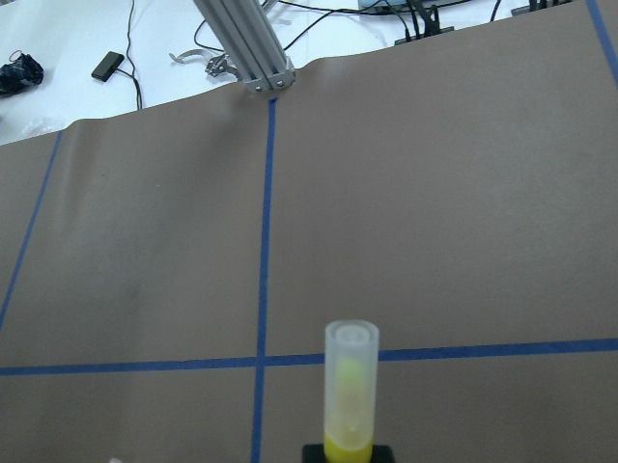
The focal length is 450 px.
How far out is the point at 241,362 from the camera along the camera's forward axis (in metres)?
0.468

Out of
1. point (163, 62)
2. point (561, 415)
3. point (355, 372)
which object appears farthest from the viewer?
point (163, 62)

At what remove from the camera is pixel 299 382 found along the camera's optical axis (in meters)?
0.439

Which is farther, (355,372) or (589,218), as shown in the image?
(589,218)

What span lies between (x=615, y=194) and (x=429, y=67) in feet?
0.845

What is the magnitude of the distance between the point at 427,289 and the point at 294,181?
0.210 meters

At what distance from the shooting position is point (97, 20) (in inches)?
42.86

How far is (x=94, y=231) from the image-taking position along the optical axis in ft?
2.061

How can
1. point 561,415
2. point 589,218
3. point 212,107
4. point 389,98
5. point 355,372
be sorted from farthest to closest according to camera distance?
point 212,107, point 389,98, point 589,218, point 561,415, point 355,372

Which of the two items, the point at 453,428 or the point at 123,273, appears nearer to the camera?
the point at 453,428

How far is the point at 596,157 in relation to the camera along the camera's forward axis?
436 mm

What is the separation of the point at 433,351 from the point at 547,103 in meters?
0.294

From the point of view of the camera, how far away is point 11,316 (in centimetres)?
60.9

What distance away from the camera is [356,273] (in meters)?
0.468

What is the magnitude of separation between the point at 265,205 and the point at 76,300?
0.281 metres

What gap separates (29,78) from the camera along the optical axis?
40.74 inches

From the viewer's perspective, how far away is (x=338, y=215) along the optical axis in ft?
1.659

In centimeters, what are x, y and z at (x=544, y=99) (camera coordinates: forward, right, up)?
(48.2, 25.5, 14.1)

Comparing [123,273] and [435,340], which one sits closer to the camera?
[435,340]

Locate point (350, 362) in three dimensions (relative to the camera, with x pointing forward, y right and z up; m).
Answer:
(0.143, 0.013, -0.042)

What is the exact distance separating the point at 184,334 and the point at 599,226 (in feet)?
1.434

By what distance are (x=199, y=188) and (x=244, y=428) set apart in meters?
0.308

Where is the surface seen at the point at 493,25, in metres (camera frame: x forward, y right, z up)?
(0.547, 0.227, 0.252)
